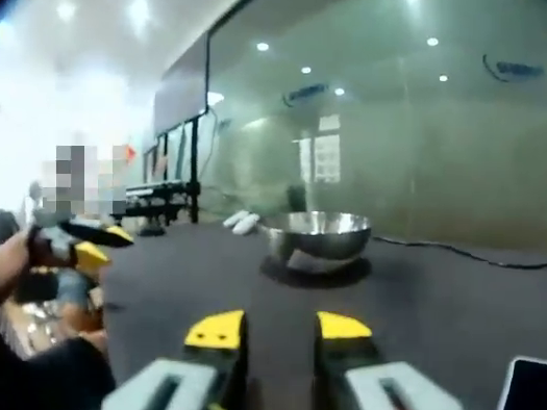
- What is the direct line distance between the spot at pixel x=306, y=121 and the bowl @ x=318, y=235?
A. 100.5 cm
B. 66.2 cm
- B
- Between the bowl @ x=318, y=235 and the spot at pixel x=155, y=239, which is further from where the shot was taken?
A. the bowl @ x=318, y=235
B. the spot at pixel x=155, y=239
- B
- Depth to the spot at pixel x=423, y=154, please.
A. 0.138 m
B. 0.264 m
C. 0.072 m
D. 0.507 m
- D
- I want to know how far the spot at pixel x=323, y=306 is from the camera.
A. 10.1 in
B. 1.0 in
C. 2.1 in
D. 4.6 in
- A
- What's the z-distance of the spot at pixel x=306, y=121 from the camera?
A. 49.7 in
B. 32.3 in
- B
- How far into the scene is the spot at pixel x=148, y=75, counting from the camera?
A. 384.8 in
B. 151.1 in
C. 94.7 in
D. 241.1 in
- C
